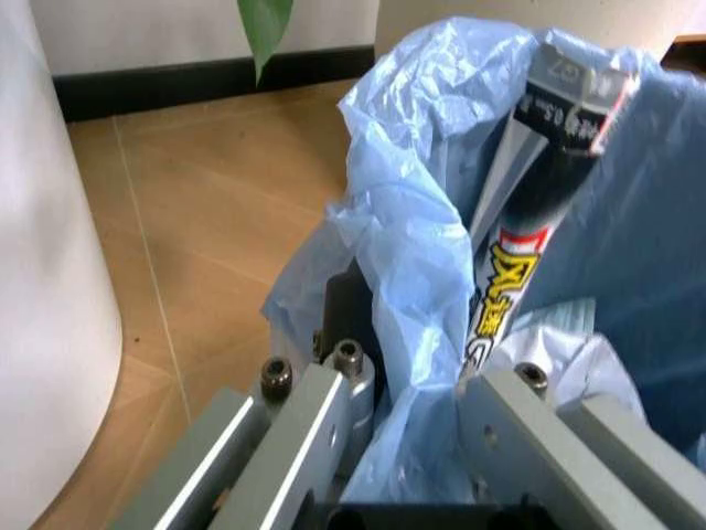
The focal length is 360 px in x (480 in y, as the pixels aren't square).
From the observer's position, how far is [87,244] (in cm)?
33.8

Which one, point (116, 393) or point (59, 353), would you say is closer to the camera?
point (59, 353)

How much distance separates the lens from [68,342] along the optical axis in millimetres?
310

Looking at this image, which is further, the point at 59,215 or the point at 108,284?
the point at 108,284

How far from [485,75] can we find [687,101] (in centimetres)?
10.3

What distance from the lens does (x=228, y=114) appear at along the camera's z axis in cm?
72.3

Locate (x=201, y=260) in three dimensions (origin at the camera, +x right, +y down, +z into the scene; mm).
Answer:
(-218, -7, 528)

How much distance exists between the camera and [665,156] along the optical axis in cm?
17.0

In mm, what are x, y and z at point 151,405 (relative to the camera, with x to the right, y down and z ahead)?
(-228, 120, 411)

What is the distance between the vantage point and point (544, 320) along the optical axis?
0.700 feet

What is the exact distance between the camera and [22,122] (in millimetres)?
240

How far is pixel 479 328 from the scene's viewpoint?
0.176 m

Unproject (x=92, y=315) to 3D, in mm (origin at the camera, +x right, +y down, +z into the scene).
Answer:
(-248, 35, 344)

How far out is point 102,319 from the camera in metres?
0.367

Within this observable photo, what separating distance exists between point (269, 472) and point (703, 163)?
0.211 meters

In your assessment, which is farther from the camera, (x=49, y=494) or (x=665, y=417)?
(x=49, y=494)

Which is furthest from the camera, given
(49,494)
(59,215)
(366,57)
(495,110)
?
(366,57)

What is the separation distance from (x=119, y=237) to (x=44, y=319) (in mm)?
268

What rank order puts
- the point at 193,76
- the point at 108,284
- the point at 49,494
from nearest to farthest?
the point at 49,494 → the point at 108,284 → the point at 193,76

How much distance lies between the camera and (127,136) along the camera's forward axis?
0.631 meters

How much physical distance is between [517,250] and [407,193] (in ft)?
0.278

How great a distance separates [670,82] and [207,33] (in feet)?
2.341

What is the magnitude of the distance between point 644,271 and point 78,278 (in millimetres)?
421
